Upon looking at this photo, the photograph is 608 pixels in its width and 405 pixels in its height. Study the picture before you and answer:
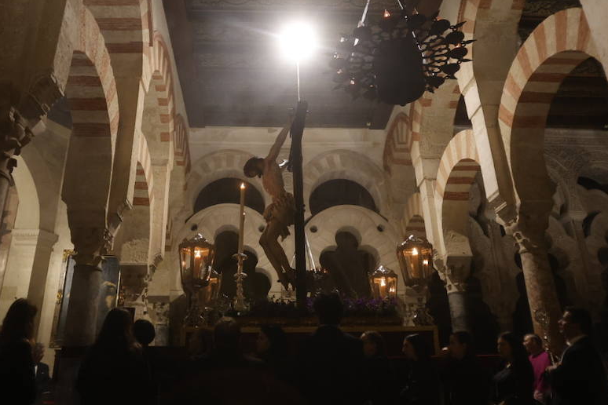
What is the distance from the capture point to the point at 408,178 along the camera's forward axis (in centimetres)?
959

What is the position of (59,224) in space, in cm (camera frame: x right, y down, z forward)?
(-454, 41, 876)

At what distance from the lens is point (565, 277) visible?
29.7ft

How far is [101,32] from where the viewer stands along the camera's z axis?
5185 millimetres

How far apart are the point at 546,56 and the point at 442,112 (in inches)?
96.8

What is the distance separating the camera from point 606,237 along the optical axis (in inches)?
376

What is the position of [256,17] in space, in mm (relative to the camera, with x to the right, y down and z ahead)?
(-711, -2719, 7068)

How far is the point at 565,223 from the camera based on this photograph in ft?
31.0

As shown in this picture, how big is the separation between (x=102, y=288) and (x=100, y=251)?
7.07 ft

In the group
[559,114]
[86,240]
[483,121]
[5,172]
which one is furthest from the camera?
[559,114]

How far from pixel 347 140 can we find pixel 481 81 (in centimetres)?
471

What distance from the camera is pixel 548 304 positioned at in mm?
4891

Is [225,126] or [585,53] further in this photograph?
[225,126]

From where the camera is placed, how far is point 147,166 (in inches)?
263

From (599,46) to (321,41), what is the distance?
4218 mm

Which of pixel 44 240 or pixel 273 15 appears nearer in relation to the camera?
pixel 273 15

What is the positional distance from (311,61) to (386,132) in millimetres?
2761

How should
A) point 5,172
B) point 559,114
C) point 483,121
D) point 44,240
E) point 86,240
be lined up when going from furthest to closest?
point 559,114 > point 44,240 > point 483,121 > point 86,240 > point 5,172

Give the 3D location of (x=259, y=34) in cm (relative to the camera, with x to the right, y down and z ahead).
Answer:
(-70, -259, 742)

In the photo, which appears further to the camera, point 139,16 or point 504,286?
point 504,286

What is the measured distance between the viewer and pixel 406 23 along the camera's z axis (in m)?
3.59

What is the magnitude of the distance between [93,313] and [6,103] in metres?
2.60

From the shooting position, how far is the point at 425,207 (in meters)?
7.71
